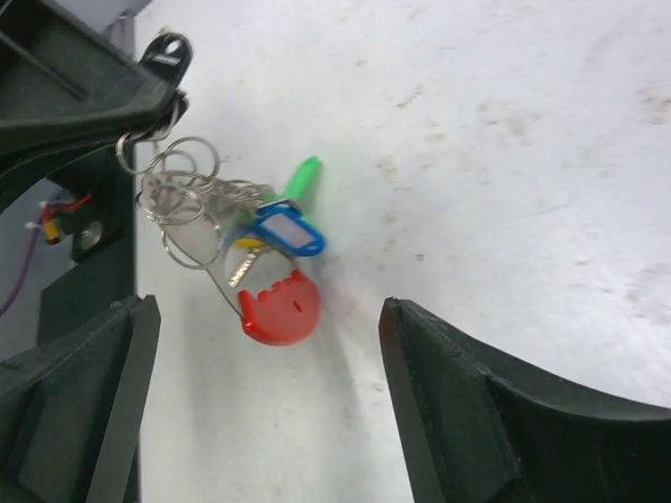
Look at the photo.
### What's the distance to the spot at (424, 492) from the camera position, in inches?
Around 4.5 inches.

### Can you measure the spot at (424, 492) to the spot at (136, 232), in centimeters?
Estimated: 37.5 centimeters.

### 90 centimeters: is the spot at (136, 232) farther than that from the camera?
no

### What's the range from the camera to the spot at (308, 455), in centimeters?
26.0 centimeters.

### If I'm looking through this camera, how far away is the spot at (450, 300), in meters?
0.255 meters, roughly.

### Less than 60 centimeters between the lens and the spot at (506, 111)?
yes

